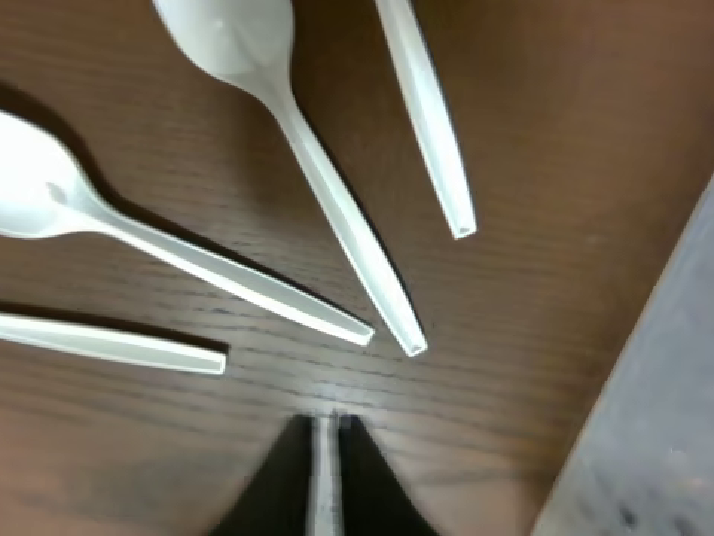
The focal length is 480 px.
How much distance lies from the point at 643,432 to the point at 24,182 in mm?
249

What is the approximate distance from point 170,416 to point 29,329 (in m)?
0.060

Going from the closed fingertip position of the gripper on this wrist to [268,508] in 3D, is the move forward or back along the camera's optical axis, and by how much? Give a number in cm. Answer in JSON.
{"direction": "back", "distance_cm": 3.6}

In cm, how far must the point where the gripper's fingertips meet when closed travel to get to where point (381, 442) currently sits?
10.8

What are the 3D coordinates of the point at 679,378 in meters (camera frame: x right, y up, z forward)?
(0.127, -0.044, 0.199)

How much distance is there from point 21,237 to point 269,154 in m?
0.087

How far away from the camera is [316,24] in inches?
5.79

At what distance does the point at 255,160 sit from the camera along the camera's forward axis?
0.157 meters

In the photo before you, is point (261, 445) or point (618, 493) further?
point (618, 493)

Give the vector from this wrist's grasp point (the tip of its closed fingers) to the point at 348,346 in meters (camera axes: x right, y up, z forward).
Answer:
(0.005, 0.005, 0.086)

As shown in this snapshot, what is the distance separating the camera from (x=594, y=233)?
0.583 ft

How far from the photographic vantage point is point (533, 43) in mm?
156

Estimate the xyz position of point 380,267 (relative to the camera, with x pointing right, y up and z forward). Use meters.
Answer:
(0.008, 0.000, 0.170)

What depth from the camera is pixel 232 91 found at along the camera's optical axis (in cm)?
15.0

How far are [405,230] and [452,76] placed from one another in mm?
51

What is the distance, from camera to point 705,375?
20.0 cm

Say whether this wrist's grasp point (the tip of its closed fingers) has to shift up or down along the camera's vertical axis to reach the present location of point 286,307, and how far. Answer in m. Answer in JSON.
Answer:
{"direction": "up", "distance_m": 0.020}

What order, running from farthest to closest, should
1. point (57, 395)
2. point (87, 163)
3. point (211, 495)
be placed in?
1. point (211, 495)
2. point (57, 395)
3. point (87, 163)

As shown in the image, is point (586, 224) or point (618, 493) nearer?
point (586, 224)

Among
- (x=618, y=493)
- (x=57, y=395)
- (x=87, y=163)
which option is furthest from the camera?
(x=618, y=493)

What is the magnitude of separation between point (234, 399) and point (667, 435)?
0.581 feet

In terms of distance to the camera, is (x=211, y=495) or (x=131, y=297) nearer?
(x=131, y=297)

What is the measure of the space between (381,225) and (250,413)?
0.289ft

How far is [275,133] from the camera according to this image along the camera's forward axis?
155 millimetres

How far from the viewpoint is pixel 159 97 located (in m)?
0.148

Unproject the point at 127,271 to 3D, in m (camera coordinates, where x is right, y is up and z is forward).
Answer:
(-0.081, -0.001, 0.163)

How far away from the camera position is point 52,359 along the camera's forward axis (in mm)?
170
